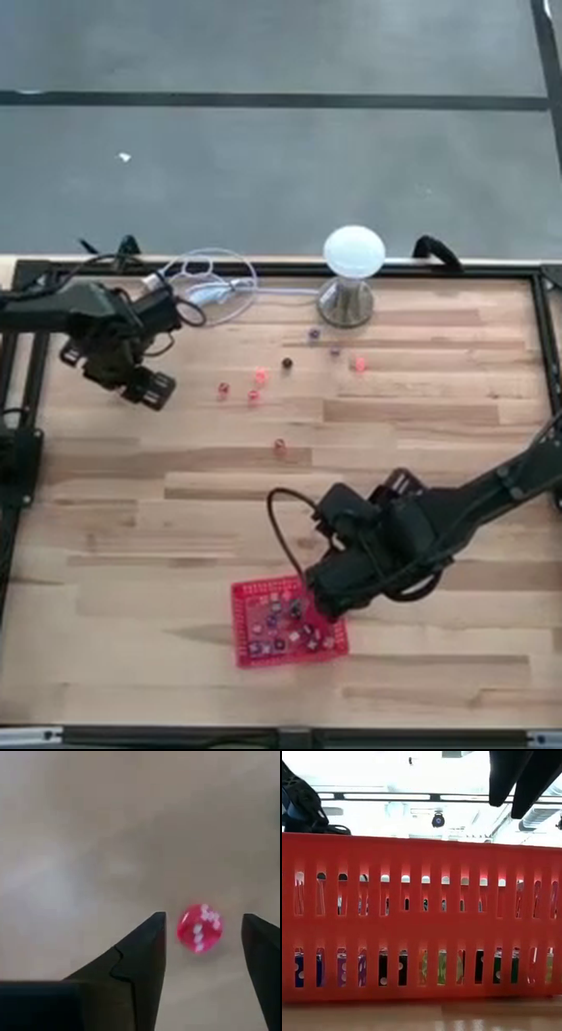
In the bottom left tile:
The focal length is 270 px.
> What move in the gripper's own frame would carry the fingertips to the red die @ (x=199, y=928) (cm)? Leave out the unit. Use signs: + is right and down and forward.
[-0.2, -0.5, -0.7]
